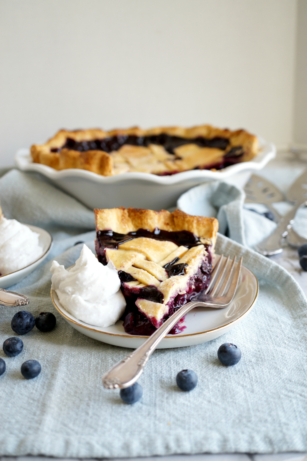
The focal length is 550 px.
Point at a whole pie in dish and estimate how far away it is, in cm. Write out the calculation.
Location: (145, 149)
Edge pixels: (31, 152), (256, 147)
Span in the image = sqrt((256 - 31)^2 + (152 - 147)^2) = 225 px
True span ≈ 27.8 cm
Distance = focal length * true span / span in the image = 550 * 27.8 / 225 = 68.0 cm
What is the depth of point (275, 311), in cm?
42.8
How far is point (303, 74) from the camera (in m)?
0.881
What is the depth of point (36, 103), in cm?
75.6
